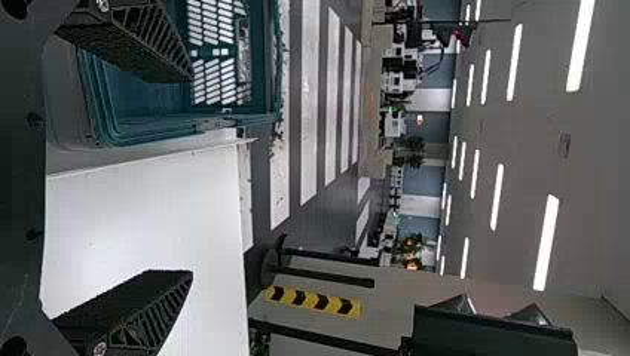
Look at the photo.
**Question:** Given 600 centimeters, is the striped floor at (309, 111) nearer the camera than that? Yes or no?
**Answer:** Yes.

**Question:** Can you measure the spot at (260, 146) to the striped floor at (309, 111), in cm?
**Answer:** 119.1 centimeters.

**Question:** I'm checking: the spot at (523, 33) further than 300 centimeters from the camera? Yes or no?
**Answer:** Yes.

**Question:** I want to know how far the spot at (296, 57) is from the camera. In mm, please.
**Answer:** 2987 millimeters.

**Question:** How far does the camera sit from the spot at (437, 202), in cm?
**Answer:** 1359.7 centimeters.

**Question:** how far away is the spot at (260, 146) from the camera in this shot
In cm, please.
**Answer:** 244.7 centimeters.

